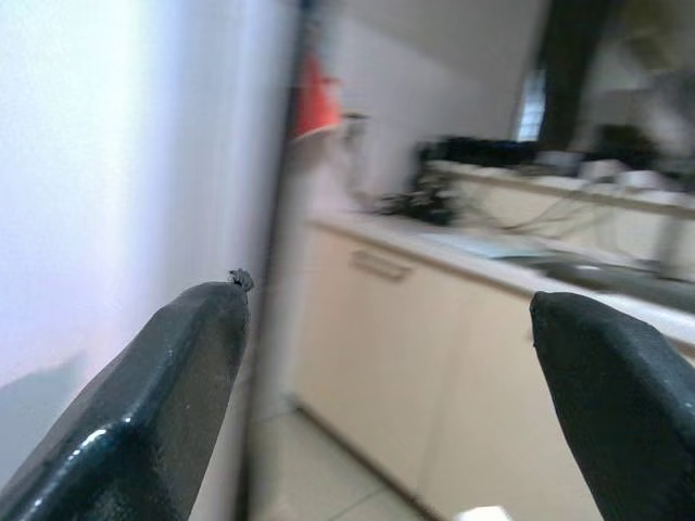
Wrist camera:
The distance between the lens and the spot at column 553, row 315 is 0.092 m.
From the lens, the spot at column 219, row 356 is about 0.082 m away.
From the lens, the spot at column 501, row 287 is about 0.872 m away.
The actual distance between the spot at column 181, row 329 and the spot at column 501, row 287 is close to 0.866 m.
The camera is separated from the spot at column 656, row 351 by 0.069 m.
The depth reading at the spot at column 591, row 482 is 0.079 m.
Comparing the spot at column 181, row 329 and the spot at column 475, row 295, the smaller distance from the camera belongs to the spot at column 181, row 329.
